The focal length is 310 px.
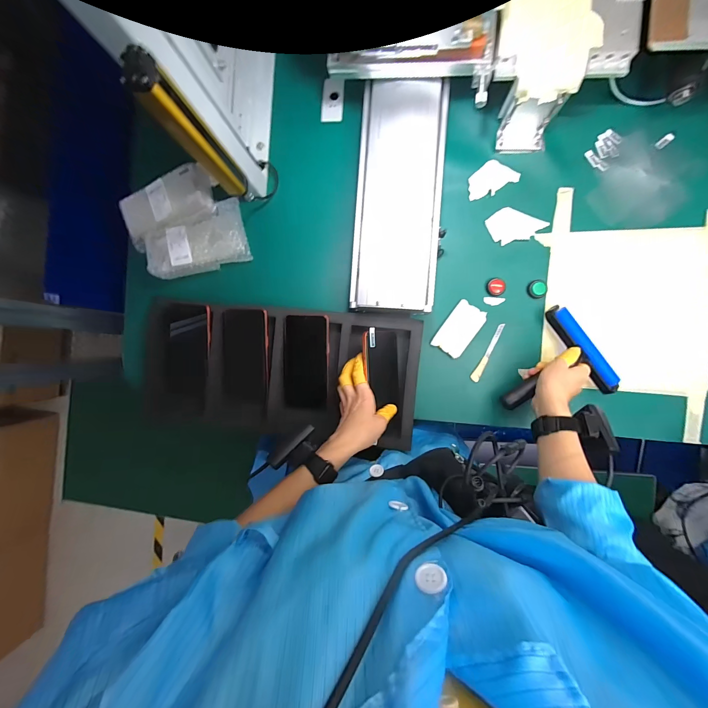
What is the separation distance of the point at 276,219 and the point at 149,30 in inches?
11.62

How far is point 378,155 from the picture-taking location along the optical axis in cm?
47.9

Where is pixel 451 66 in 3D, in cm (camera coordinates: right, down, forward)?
(14.7, -43.1, 45.8)

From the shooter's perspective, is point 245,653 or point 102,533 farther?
point 102,533

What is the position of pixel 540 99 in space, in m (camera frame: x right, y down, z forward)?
(0.269, -0.367, 0.441)

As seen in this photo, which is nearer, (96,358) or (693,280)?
(693,280)

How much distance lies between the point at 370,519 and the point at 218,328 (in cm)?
41.1

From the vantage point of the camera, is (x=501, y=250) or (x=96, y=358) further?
(x=96, y=358)

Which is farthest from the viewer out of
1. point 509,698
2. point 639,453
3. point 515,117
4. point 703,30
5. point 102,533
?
point 102,533

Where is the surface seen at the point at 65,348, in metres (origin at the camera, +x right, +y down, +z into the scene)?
(-1.171, -0.023, 1.239)

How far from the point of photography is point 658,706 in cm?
14.3

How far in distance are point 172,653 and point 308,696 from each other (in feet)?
0.249

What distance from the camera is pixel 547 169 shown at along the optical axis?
0.519 m

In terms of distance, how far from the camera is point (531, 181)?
0.525 meters

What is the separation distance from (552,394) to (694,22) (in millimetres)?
494

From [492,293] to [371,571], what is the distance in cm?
48.2

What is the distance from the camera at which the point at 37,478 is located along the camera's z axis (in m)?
1.173

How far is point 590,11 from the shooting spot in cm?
40.1

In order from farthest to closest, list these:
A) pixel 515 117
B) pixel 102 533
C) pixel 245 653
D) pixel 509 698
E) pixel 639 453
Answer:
pixel 102 533 > pixel 639 453 > pixel 515 117 > pixel 245 653 > pixel 509 698

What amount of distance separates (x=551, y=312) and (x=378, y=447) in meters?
0.364

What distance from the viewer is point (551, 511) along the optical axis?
0.349 meters

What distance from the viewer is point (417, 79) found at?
46.0cm

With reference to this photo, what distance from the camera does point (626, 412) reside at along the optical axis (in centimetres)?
58.0
